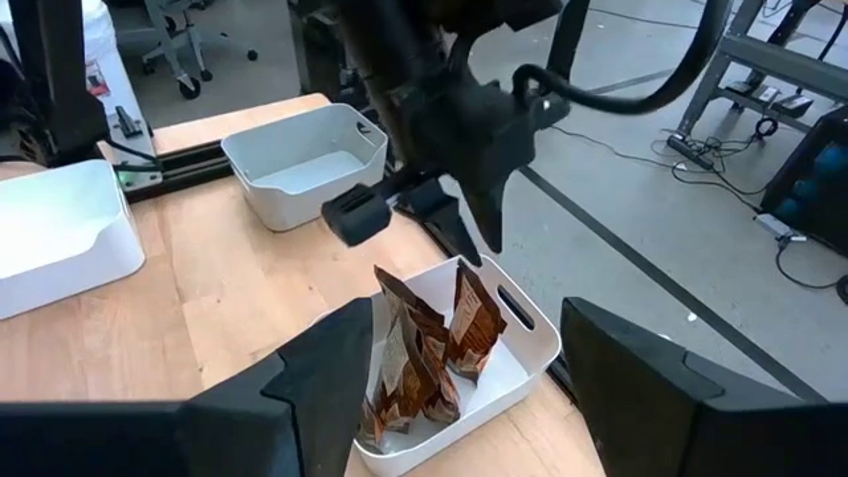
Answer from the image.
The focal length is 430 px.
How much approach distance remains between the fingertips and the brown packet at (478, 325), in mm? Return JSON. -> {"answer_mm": 219}
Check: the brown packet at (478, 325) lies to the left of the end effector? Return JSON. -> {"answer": false}
